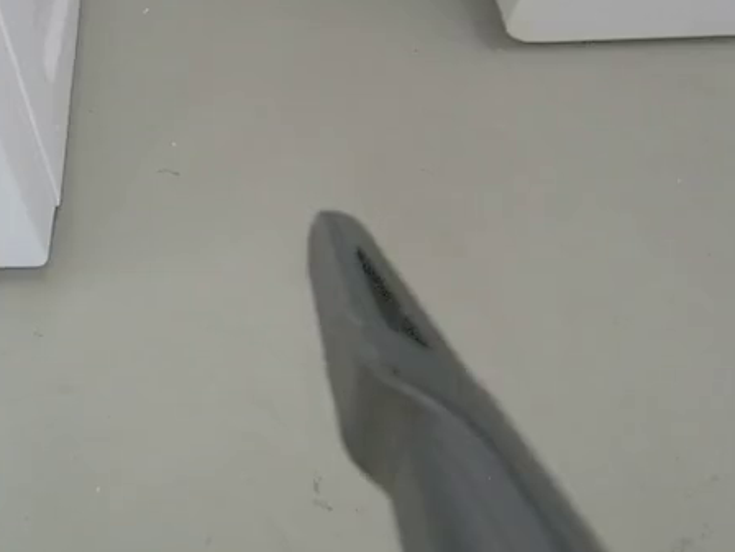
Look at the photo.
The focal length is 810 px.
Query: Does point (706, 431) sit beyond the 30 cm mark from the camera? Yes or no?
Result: yes
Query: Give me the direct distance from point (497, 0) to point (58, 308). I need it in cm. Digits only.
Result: 36
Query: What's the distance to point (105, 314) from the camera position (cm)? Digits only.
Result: 46
